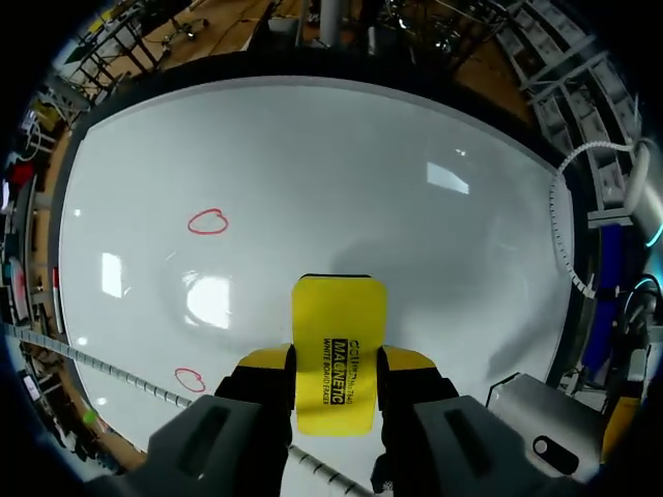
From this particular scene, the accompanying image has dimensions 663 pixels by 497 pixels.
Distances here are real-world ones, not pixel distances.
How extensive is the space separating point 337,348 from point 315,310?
2.1 centimetres

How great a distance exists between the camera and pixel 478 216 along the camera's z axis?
0.586 feet

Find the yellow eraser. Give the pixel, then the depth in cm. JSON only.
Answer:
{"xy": [338, 310], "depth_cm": 9.8}

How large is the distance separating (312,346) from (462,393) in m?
0.21

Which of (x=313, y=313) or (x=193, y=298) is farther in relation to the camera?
(x=193, y=298)

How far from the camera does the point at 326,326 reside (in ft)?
0.32

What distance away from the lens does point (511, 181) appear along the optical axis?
183 mm

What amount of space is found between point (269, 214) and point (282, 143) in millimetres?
63

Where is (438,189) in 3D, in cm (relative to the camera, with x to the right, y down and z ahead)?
(9.1, -5.7, 17.5)

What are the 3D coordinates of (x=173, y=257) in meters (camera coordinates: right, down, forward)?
(-0.148, 0.004, 0.157)

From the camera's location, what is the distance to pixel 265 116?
16.3cm

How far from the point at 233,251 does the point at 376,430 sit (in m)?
0.23

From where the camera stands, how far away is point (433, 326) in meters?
0.17

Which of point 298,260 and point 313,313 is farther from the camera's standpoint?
point 298,260

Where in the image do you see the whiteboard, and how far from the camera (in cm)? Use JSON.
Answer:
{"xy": [414, 207], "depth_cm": 17.3}

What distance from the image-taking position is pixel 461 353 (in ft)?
0.58

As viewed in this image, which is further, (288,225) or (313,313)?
(288,225)

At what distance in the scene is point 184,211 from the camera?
15.8 centimetres

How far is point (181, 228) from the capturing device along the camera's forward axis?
6.21 inches
